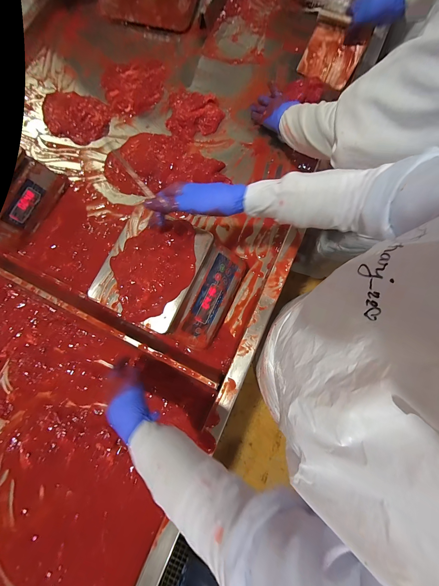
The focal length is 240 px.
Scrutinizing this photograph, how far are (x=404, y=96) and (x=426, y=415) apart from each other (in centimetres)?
38.2

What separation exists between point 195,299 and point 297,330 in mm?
267

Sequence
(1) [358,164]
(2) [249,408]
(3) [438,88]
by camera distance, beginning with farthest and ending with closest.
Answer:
1. (2) [249,408]
2. (1) [358,164]
3. (3) [438,88]

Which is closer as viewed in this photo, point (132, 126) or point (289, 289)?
point (132, 126)

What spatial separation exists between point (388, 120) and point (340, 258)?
0.683m

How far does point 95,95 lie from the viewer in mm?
744

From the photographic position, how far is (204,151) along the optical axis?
0.663m

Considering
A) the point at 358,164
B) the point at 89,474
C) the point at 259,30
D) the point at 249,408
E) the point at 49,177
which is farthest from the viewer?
the point at 249,408

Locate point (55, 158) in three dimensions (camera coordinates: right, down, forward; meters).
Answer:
(-0.476, -0.392, 0.684)

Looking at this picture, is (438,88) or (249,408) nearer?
(438,88)

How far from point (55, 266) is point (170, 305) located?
370mm

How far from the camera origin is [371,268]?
20.2 centimetres

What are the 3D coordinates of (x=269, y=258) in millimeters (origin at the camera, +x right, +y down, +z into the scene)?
(125, -85, 584)

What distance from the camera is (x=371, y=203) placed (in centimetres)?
28.5

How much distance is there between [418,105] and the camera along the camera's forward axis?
11.74 inches

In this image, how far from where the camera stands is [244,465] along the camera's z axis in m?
1.121

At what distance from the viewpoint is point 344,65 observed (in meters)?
0.654

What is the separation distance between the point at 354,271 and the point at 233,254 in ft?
1.078

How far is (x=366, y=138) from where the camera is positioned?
0.349 metres

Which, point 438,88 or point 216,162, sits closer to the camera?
point 438,88

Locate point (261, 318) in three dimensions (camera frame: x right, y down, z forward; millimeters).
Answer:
(93, 57, 521)

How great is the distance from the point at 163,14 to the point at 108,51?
0.208m

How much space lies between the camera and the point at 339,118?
14.35 inches
